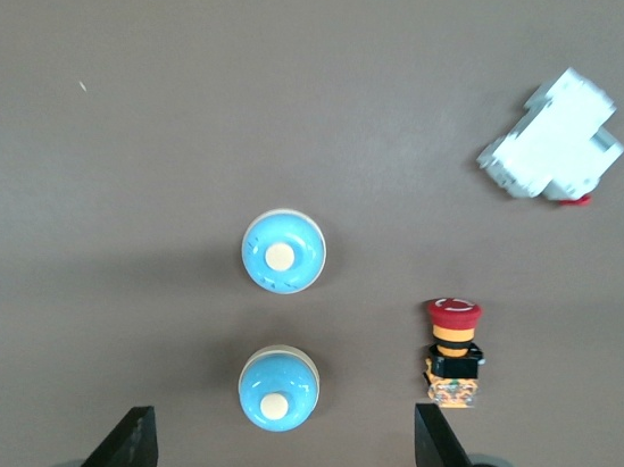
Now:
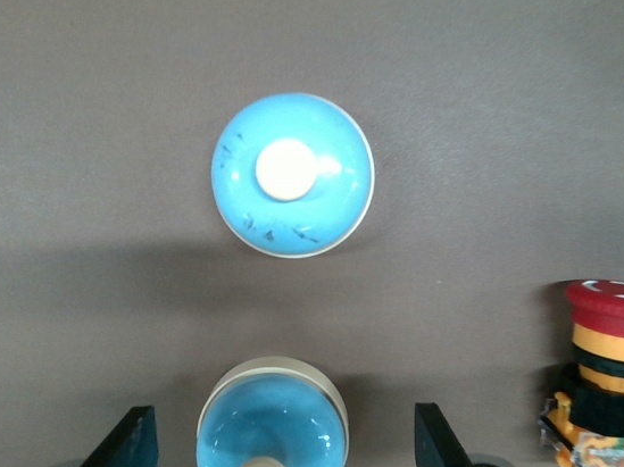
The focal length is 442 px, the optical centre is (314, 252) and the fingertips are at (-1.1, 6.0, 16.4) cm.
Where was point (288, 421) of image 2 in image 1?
[287, 377]
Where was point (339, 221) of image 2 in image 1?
[307, 276]
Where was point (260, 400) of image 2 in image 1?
[272, 366]
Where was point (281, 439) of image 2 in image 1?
[283, 385]
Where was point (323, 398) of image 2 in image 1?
[305, 366]
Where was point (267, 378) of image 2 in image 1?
[276, 356]
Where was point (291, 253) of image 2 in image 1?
[283, 292]
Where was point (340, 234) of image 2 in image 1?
[308, 282]
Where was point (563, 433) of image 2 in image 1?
[429, 379]
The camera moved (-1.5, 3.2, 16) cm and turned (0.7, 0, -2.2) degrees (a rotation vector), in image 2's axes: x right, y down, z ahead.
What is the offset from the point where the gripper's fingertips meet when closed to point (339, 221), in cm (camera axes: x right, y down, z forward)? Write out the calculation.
Same point in image 1: (307, 276)
Lens distortion: small
Without the rotation = (307, 276) rotated by (-0.7, 0, 2.2) degrees = (306, 281)
Parallax in y = 281 − 221 = 60 px
Pixels from centre = 281 − 252 = 29 px
Depth = (focal length × move down − pixels from centre × move ahead) / parallax = (442 × 3.2 − 29 × 16) / 60 = (1414.4 − 464) / 60 = 950.4 / 60 = 15.8 cm
Right of the camera = (x − centre x) × depth / focal length = (339 − 314) × 15.8 / 442 = 0.9 cm
Down from the camera = (y − centre y) × depth / focal length = (221 − 252) × 15.8 / 442 = -1.1 cm
From the fingertips = (right, down, depth) − fingertips = (0.9, -1.1, 15.8) − (-1.1, 6.0, 16.4) = (2.0, -7.1, -0.6) cm
Is that point where the fingertips would close? no
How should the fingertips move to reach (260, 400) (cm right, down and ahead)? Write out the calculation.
Same point in image 1: (272, 366)
Lens distortion: small
Without the rotation = (272, 366) rotated by (-0.7, 0, 2.2) degrees = (267, 370)
Parallax in y = 370 − 400 = -30 px
Pixels from centre = 370 − 252 = 118 px
Depth = (focal length × move down − pixels from centre × move ahead) / parallax = (442 × 3.2 − 118 × 16) / (-30) = (1414.4 − 1888) / (-30) = -473.6 / (-30) = 15.8 cm
Right of the camera = (x − centre x) × depth / focal length = (260 − 314) × 15.8 / 442 = -1.9 cm
Down from the camera = (y − centre y) × depth / focal length = (400 − 252) × 15.8 / 442 = 5.3 cm
From the fingertips = (right, down, depth) − fingertips = (-1.9, 5.3, 15.8) − (-1.1, 6.0, 16.4) = (-0.8, -0.7, -0.6) cm
Is that point where the fingertips would close? yes
